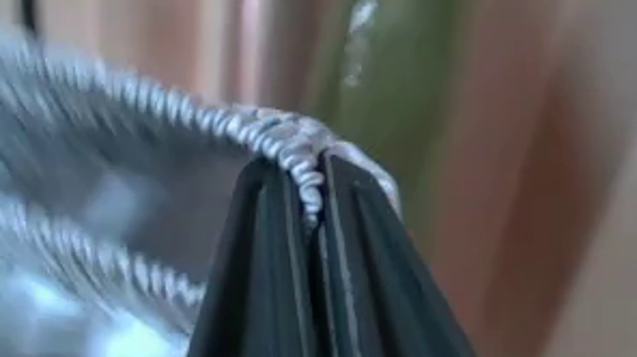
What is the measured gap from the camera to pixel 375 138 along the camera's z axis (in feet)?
2.115

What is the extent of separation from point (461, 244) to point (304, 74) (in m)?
0.219

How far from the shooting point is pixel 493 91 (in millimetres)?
587

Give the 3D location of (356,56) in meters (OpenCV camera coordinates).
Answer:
(0.031, -0.105, 0.615)

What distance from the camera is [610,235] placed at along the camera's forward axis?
23.53 inches

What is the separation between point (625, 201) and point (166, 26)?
17.83 inches

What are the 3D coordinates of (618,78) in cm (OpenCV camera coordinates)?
(22.0, -7.3, 53.8)

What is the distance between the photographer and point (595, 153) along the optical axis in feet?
1.878

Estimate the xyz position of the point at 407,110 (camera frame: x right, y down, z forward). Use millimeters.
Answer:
(77, -59, 626)

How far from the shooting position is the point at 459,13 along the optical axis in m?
0.572

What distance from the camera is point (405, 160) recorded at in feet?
2.146

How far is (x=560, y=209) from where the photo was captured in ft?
1.989

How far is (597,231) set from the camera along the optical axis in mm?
601

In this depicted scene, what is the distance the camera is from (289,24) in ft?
2.104
